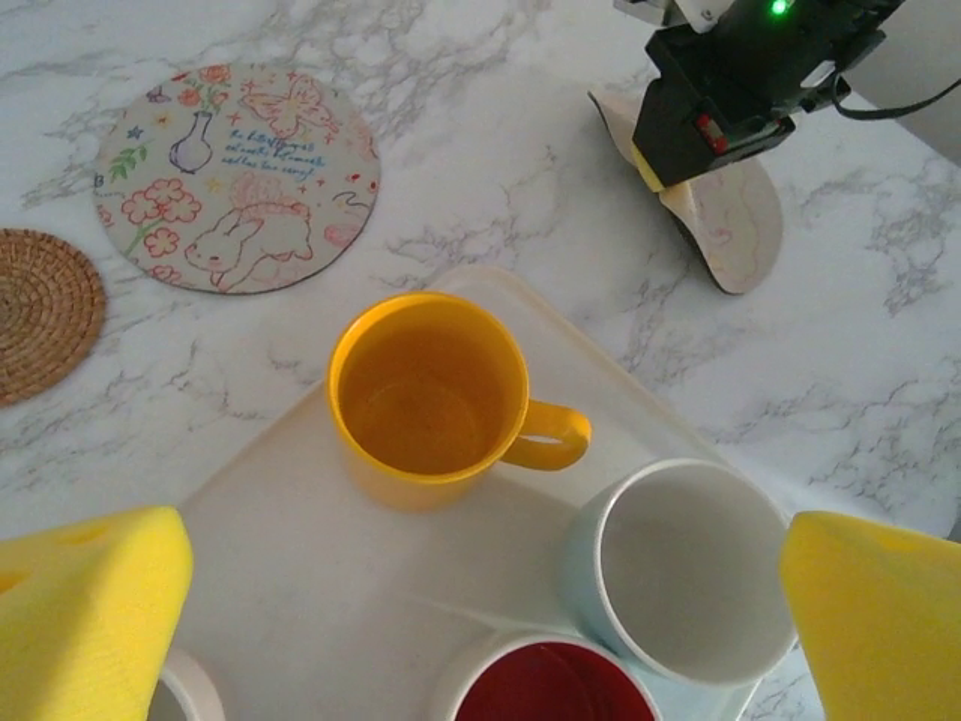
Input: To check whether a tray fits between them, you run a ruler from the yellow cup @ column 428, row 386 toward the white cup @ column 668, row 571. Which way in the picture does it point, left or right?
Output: right
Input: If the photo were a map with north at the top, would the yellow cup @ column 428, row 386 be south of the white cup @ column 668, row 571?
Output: no
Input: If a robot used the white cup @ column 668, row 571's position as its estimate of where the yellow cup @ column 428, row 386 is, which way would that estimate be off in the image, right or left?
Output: right
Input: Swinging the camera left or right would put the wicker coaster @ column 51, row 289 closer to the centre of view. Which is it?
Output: left
